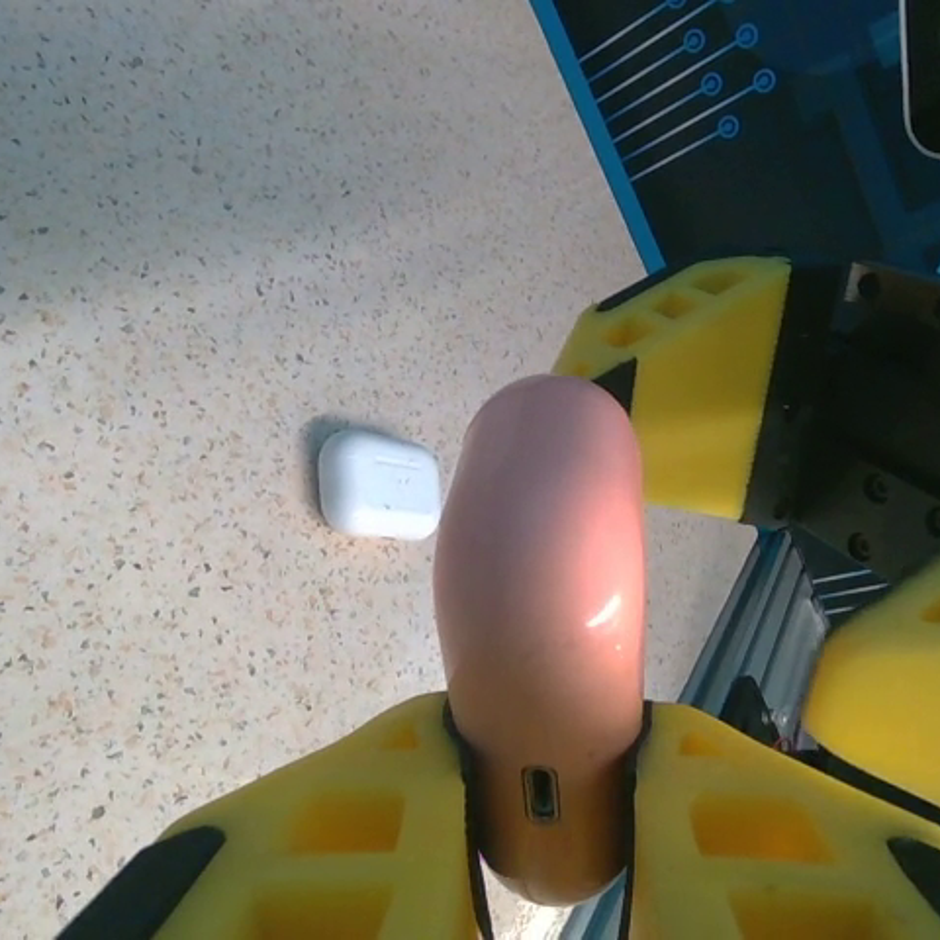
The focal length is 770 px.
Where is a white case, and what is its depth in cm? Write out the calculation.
Location: (380, 484)
Edges: (375, 538), (381, 434)
Size in pixels = sqrt((381 - 375)^2 + (538 - 434)^2) = 104 px
True size ≈ 4.3 cm
Distance = focal length * true size / size in pixels = 770 * 4.3 / 104 = 31.8 cm
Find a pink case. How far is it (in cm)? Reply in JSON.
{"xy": [539, 568], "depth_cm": 6.7}
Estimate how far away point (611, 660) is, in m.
0.07
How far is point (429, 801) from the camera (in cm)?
6.8
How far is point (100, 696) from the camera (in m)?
0.23
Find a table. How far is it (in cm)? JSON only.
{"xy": [114, 235], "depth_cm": 27.0}
